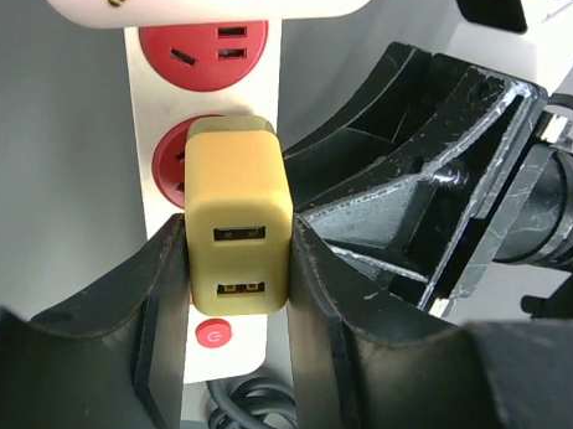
If a cord tied at the lens exactly reached the yellow plug, would it be too short for the white power strip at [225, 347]?

yes

If the white power strip and the yellow plug swapped places, would the white power strip end up farther from the camera than it is now?

no

